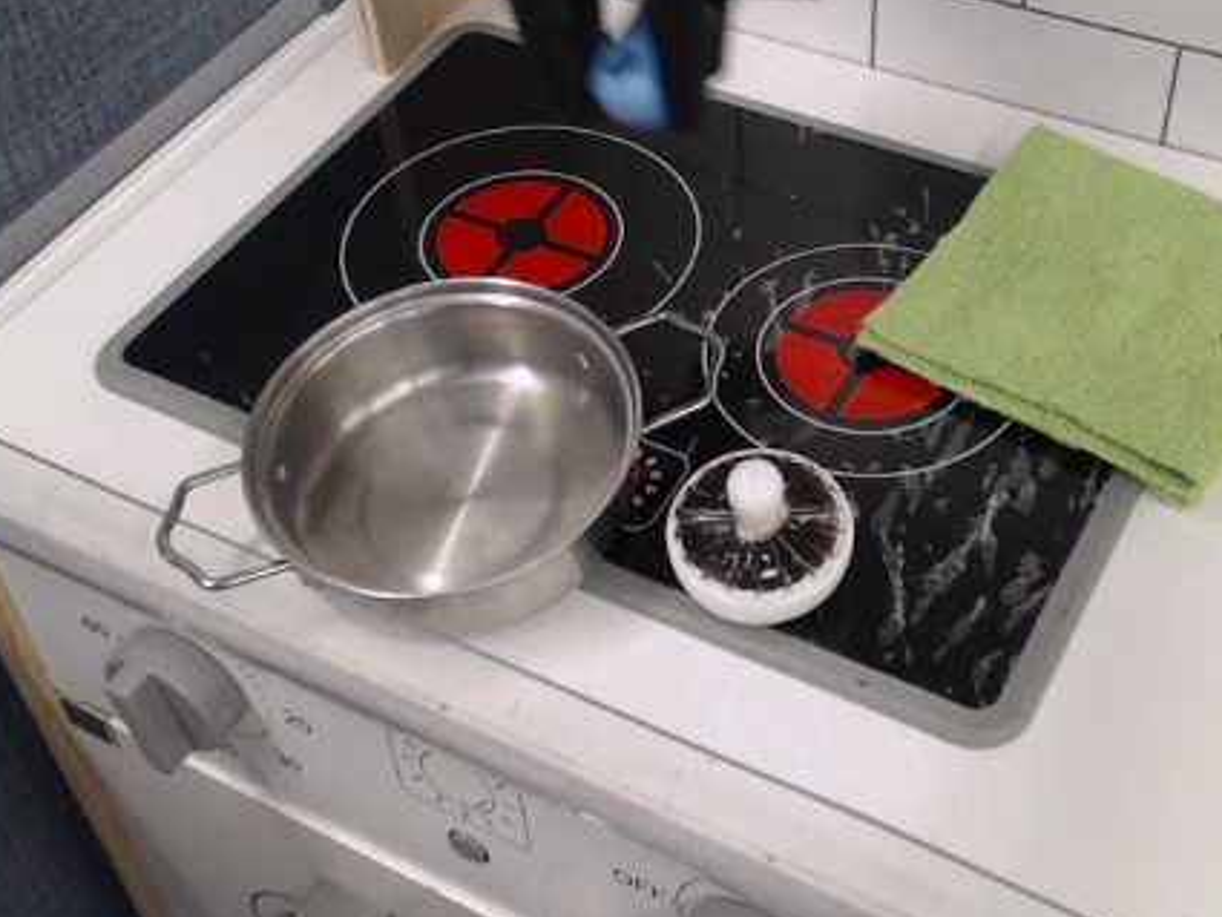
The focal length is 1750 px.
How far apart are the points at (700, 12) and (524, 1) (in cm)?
4.6
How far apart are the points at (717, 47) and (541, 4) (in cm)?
5.1
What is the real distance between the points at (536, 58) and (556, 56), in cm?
0.6
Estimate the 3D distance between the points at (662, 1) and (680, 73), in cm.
2.2
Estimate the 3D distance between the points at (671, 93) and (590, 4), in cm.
3.8
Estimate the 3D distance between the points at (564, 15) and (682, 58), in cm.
3.4
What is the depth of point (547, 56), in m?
0.45
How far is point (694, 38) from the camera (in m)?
0.44
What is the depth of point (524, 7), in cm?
44.3
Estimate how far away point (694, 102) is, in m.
0.45
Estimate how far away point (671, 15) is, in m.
0.43
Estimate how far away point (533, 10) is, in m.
0.44
